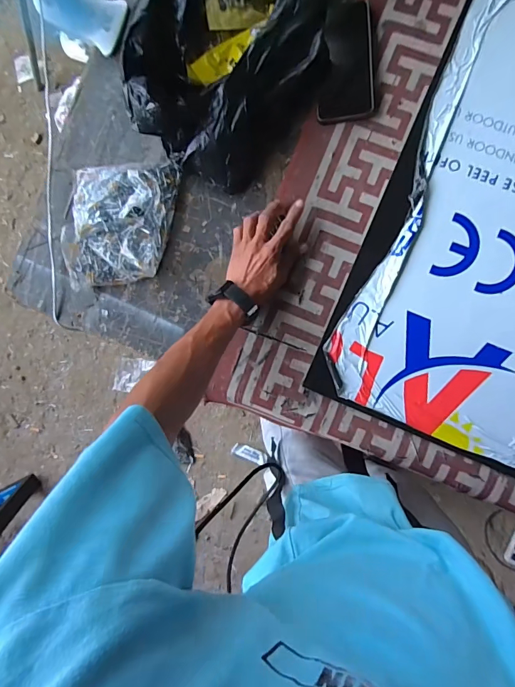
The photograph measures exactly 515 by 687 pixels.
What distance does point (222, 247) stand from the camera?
0.573 meters

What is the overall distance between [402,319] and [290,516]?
299 millimetres

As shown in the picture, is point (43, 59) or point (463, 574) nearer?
point (463, 574)

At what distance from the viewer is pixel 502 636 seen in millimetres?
288

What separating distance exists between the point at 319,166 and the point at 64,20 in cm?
43.4

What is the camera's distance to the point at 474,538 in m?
1.190

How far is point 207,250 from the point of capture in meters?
0.576

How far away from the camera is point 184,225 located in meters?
0.584

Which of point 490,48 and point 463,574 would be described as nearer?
point 463,574

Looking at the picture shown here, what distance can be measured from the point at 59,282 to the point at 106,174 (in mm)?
179

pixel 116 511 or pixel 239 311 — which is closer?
pixel 116 511

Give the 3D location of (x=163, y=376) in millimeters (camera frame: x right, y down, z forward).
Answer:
(-94, 33, 384)

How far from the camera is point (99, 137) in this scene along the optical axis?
1.953 ft

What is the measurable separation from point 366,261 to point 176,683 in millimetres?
498

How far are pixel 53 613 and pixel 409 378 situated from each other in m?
0.476

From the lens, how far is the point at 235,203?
1.881 feet

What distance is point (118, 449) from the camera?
0.864 ft

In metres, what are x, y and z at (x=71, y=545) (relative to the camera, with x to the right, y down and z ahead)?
(-0.093, 0.101, 0.192)

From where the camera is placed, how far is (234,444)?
4.283ft

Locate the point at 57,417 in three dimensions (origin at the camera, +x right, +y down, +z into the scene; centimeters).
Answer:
(-73.6, 27.1, 140.8)

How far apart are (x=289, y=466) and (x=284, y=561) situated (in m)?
0.195

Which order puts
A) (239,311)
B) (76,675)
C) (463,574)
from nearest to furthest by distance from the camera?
(76,675) → (463,574) → (239,311)

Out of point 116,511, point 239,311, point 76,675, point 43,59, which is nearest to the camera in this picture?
point 76,675
